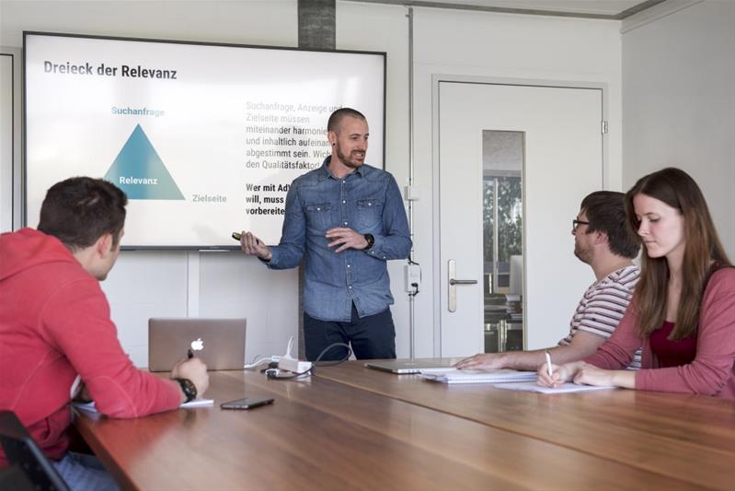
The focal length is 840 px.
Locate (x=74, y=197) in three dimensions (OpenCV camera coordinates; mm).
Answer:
(-678, -111, 1950)

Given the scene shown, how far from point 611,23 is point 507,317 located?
6.39ft

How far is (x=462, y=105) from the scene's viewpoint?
4.96 m

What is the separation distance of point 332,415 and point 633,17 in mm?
4124

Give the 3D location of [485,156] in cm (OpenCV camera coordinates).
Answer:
(70, -53, 502)

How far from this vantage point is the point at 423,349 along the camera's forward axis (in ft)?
16.0

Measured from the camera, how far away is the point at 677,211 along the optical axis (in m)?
2.31

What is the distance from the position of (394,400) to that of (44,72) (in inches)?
117

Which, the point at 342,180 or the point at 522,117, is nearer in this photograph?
the point at 342,180

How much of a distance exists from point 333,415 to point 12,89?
10.6 ft

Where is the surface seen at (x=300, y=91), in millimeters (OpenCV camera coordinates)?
(-361, -826, 4520)

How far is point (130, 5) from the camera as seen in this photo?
4.44 metres

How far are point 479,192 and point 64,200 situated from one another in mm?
3334

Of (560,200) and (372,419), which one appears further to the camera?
(560,200)

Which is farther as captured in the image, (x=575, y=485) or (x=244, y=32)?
(x=244, y=32)

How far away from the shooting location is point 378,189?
3900 mm

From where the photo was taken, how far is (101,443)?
61.2 inches

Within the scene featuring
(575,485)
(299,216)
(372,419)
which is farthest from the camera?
(299,216)

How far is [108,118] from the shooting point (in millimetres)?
4254

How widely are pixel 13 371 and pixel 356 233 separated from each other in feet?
6.57

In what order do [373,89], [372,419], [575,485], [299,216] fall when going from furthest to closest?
[373,89] → [299,216] → [372,419] → [575,485]

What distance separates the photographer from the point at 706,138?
14.9 ft

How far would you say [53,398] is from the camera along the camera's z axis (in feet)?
5.90
